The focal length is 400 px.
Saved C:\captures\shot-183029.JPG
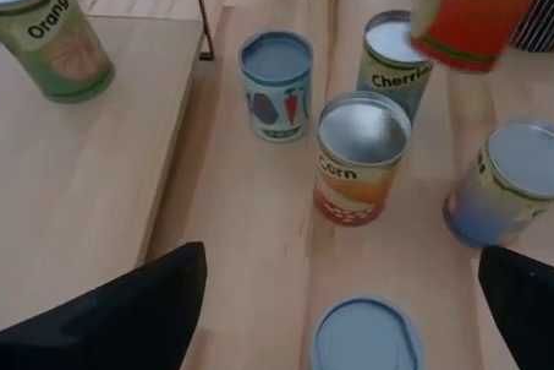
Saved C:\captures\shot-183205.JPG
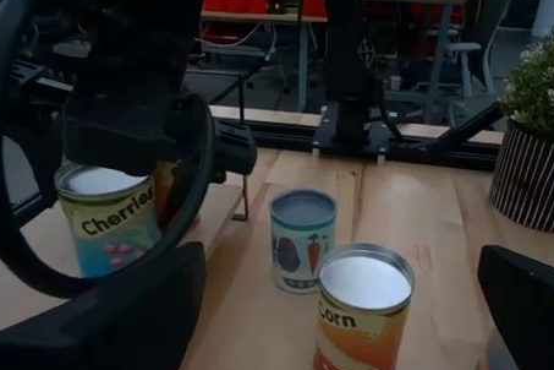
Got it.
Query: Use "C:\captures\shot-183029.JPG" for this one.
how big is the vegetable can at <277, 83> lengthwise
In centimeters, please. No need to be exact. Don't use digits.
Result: Ten centimetres.
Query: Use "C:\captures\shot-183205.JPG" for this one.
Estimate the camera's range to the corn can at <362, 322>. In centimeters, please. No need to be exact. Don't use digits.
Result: Twenty-six centimetres.
